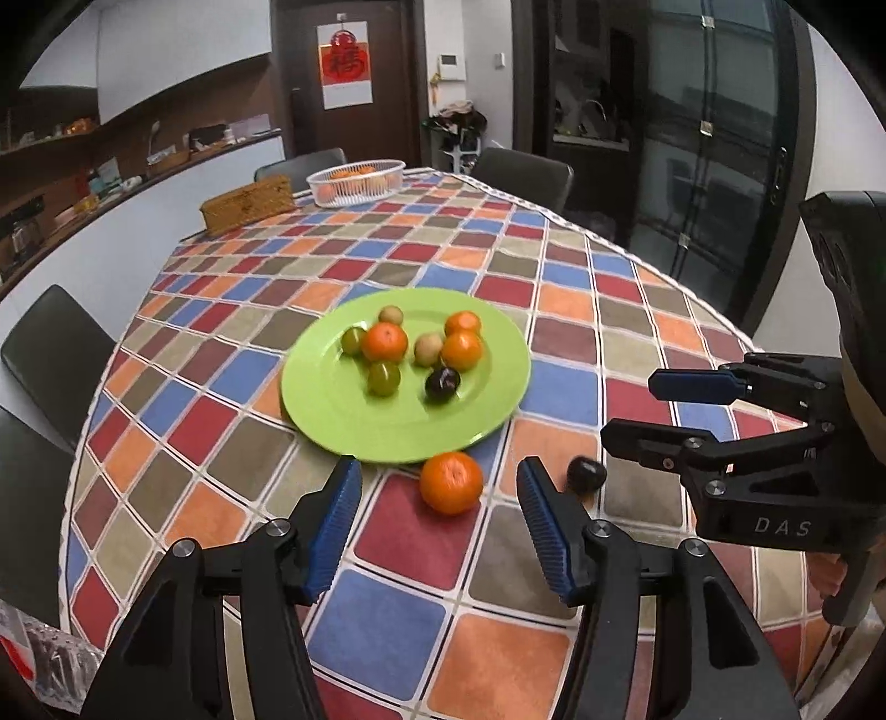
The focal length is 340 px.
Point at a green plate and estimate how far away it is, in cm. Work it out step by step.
Position in the image: (327, 401)
Edge pixels: (281, 387), (530, 364)
Apparent size = sqrt((530 - 281)**2 + (387 - 364)**2) = 250 px
Actual size ~ 21.7 cm
Distance from the camera = focal length * actual size / apparent size = 340 * 21.7 / 250 = 29.5 cm
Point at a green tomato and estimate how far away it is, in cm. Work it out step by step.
Position in the image: (382, 378)
Edge pixels: (384, 361), (384, 396)
Apparent size = 396 - 361 = 35 px
Actual size ~ 2.8 cm
Distance from the camera = focal length * actual size / apparent size = 340 * 2.8 / 35 = 27.2 cm
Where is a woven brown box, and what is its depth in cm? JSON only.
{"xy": [266, 198], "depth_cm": 72.7}
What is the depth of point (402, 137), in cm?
202.0
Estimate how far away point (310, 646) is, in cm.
14.7
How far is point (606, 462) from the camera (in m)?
0.234
